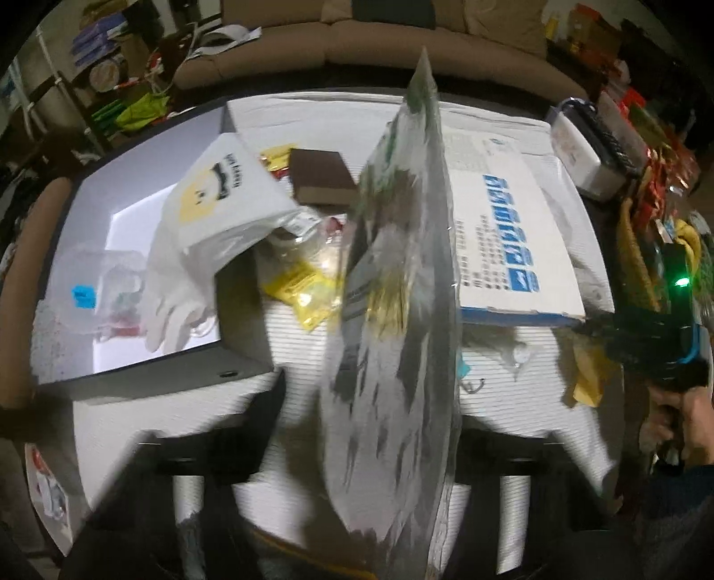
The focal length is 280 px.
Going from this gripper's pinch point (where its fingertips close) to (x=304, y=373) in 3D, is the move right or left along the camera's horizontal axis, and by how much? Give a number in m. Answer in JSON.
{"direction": "left", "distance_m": 0.045}

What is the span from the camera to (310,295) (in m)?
0.276

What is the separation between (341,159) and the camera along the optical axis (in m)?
0.330

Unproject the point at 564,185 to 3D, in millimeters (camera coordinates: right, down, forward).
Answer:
(394, -205, 361)

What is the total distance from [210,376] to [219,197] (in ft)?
0.484

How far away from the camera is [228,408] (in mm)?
238

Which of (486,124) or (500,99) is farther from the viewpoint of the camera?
(500,99)

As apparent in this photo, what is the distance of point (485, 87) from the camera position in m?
0.767

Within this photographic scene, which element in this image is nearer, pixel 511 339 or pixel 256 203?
pixel 256 203

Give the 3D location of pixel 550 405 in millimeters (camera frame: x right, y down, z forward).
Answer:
(225, 123, 231)

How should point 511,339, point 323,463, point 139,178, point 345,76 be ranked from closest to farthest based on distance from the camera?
point 323,463, point 511,339, point 139,178, point 345,76

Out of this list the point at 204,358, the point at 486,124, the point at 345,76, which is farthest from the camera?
the point at 345,76

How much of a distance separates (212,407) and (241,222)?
0.623 ft

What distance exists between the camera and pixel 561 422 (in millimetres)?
221

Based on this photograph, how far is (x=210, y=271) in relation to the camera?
0.175 metres

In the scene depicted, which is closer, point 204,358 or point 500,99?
point 204,358

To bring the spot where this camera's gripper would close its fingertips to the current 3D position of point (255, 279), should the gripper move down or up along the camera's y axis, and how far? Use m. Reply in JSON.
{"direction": "up", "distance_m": 0.052}

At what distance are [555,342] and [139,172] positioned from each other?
0.627 m

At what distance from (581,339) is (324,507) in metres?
0.320

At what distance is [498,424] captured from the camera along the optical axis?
0.751 feet

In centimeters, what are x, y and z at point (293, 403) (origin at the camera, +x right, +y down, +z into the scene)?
(-5.4, 10.2, 24.3)

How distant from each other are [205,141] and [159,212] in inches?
5.17

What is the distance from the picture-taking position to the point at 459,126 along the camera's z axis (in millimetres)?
407

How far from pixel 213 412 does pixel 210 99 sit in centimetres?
115.8

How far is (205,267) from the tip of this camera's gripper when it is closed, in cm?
12.4

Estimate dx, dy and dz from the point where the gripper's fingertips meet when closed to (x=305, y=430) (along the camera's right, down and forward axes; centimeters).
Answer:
(-4.3, 9.0, 10.2)

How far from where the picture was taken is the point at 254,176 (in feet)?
0.584
